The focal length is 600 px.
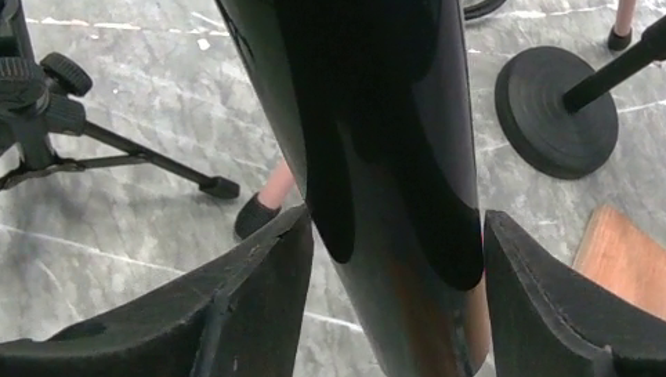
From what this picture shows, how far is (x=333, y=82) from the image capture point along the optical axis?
0.09 metres

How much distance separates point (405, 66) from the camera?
0.09 meters

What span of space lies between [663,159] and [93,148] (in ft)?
1.42

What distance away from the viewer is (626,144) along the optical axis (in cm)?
47.0

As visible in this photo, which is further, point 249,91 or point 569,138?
point 569,138

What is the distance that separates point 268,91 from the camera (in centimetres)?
9.8

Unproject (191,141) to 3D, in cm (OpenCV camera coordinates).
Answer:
(-8.1, -2.8, 36.4)

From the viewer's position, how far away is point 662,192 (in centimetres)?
46.7

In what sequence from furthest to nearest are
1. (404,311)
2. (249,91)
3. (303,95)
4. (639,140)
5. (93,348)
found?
(639,140) → (249,91) → (404,311) → (303,95) → (93,348)

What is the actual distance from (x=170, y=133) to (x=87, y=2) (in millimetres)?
94

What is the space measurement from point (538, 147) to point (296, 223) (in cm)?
33.0

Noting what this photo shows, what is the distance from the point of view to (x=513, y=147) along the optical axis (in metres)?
0.43

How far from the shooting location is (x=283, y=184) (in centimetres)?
33.3

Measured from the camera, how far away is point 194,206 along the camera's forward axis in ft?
1.16

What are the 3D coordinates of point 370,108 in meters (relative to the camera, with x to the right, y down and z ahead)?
(0.006, -0.013, 0.093)

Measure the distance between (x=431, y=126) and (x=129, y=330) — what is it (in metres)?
0.05

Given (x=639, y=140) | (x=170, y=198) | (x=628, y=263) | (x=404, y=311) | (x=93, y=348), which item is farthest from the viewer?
(x=639, y=140)

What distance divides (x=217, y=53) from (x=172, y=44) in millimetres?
27

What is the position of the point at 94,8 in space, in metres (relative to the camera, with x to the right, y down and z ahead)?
(-0.140, -0.107, 0.372)

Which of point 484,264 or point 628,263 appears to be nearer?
point 484,264

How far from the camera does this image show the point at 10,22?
0.19 m

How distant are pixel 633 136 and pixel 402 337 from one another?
417mm

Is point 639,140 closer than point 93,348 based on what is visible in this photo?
No
